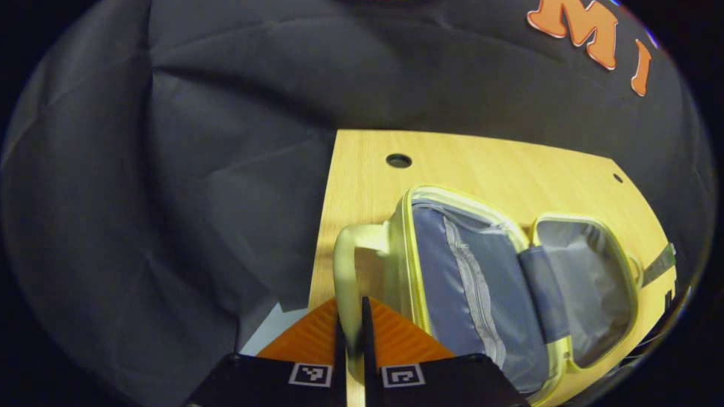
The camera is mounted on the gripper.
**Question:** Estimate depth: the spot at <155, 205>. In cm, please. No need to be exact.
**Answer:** 41cm

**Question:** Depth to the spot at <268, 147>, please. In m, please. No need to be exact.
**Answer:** 0.53m

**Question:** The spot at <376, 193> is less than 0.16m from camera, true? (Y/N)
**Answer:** N

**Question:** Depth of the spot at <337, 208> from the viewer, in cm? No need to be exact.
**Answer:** 38cm

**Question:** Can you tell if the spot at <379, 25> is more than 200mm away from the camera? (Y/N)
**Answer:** Y

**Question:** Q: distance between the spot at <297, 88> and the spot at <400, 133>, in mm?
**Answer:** 275mm

